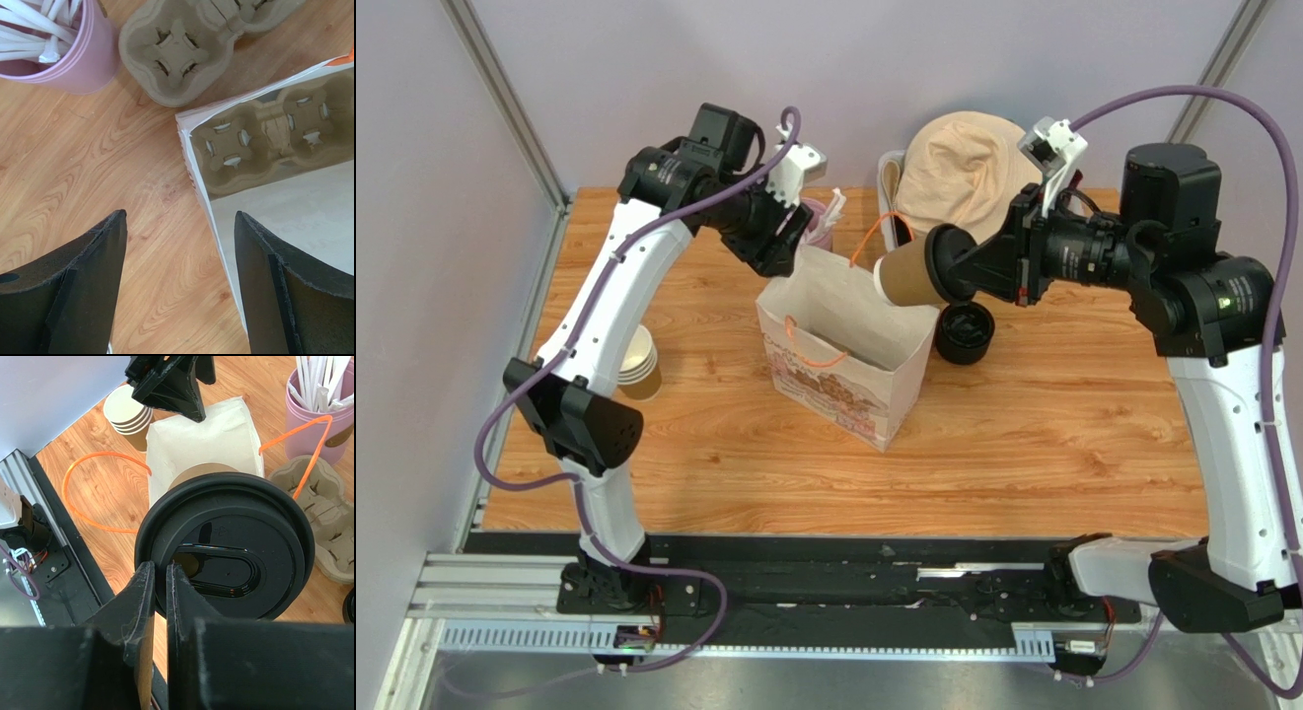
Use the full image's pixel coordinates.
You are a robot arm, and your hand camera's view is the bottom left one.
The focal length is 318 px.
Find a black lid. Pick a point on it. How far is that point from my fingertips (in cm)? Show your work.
Where the fingertips would meet: at (158, 568), depth ~ 14.9 cm
Black lid: at (226, 544), depth ~ 14.8 cm
Forward = object depth - fingertip depth = 14.8 - 14.9 = -0.1 cm
Right of the fingertips ~ 3.2 cm
Down from the fingertips ~ -1.1 cm
Distance = sqrt(forward**2 + right**2 + down**2) = sqrt((-0.1)**2 + 3.2**2 + (-1.1)**2) = 3.4 cm
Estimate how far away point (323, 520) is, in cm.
47.7
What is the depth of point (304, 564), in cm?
14.9
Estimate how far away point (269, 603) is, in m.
0.159
